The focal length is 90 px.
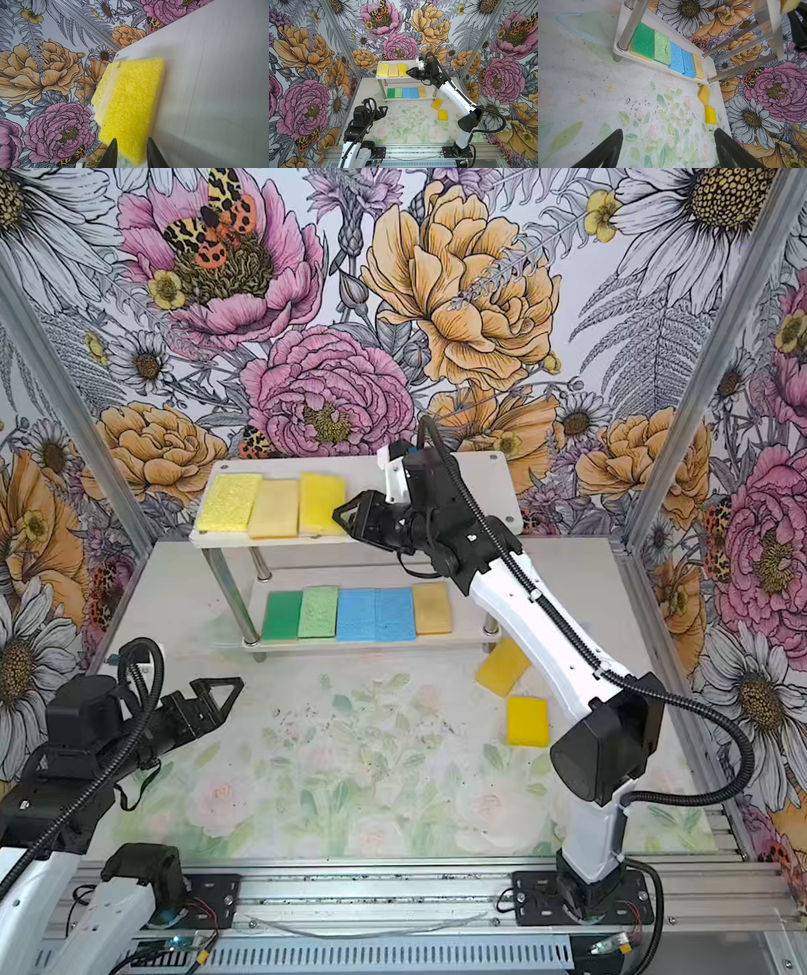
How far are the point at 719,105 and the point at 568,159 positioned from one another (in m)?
0.746

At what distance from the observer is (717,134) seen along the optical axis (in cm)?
9.1

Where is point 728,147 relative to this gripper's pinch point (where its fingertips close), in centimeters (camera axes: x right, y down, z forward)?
(4.7, -0.2, -2.0)

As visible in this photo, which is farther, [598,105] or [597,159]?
[598,105]

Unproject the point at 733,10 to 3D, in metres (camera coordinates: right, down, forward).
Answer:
(0.376, -0.380, 0.546)

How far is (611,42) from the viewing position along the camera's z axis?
30.7 cm

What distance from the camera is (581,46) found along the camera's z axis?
252 millimetres

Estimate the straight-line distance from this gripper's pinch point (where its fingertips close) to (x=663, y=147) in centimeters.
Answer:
27.0

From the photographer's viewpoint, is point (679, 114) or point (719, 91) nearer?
point (679, 114)

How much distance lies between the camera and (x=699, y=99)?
0.540 meters

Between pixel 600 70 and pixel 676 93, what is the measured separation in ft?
0.952

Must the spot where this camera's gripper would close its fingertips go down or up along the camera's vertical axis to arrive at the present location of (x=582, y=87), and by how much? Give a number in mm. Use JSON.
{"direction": "up", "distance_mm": 36}

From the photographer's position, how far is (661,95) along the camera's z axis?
37.1cm

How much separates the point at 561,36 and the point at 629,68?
171 mm

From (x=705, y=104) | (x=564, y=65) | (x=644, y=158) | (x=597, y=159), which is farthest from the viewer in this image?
(x=705, y=104)

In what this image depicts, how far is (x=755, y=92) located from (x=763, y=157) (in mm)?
379

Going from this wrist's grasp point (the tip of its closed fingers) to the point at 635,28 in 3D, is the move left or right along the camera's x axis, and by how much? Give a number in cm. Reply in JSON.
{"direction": "left", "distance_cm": 7.2}

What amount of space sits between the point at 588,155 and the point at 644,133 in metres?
0.248

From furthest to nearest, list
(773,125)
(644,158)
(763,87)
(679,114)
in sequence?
(763,87) → (773,125) → (679,114) → (644,158)

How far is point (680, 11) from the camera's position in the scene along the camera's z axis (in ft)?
1.785

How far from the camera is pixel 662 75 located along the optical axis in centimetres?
40.9

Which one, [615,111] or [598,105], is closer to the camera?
[598,105]

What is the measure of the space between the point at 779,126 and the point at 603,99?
0.917 metres

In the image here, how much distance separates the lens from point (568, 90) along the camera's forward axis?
0.211 m

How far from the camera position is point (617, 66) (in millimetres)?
298

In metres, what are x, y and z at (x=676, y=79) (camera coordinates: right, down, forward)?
(0.036, -0.006, 0.463)

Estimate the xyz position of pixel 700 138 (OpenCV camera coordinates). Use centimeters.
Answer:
(14.7, 25.3, 44.5)
